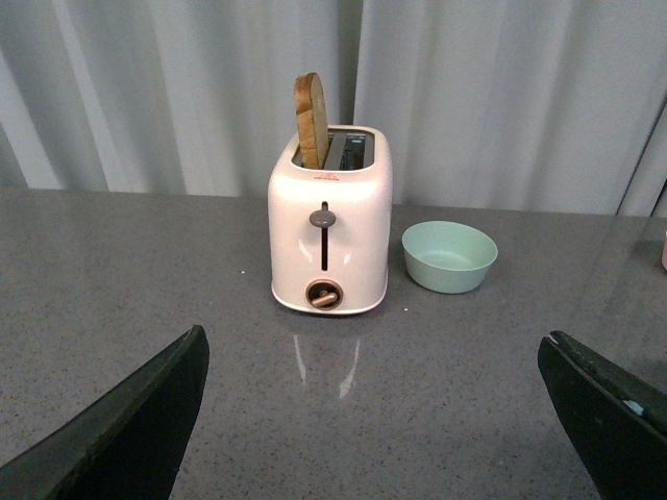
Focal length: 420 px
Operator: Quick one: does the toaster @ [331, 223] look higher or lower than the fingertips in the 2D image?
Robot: higher
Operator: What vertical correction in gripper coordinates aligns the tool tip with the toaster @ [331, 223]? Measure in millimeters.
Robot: 94 mm down
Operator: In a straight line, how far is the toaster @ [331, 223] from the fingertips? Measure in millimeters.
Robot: 281 mm
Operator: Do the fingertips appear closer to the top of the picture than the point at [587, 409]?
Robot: yes
